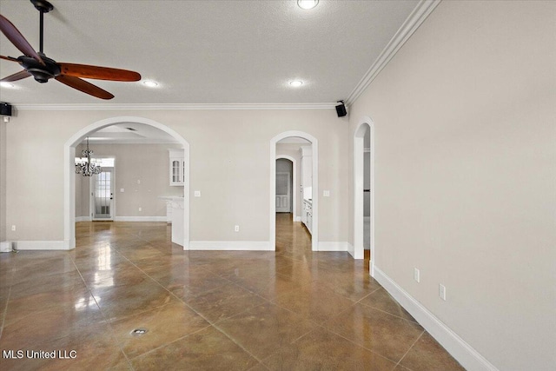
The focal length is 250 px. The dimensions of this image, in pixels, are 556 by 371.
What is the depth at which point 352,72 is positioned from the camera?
3.49m

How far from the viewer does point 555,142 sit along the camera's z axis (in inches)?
47.7

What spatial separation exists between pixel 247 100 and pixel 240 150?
38.3 inches

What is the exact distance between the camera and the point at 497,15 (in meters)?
1.51

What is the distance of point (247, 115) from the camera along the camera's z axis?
196 inches

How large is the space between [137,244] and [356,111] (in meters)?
5.29

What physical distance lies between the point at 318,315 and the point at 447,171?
1.78m

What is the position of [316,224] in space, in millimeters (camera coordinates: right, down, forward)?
(765, 773, 4930)

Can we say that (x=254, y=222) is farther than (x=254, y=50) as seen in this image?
Yes

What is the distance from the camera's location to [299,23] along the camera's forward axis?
243 centimetres

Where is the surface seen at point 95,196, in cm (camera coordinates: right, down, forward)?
(-675, 42, 920)

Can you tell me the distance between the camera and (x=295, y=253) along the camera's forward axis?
480 cm

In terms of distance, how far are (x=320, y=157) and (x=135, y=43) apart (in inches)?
134

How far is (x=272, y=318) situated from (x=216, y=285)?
1.10m

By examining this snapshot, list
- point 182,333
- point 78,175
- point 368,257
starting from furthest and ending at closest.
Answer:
point 78,175
point 368,257
point 182,333

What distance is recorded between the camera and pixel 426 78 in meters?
2.24

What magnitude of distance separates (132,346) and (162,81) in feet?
11.3

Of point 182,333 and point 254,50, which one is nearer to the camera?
point 182,333

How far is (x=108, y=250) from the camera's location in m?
4.98

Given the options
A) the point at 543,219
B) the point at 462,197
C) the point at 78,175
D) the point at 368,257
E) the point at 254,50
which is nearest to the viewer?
the point at 543,219

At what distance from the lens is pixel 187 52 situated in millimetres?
2982

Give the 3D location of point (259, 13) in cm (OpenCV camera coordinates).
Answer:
(-17, -158, 229)

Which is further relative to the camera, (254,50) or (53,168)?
(53,168)
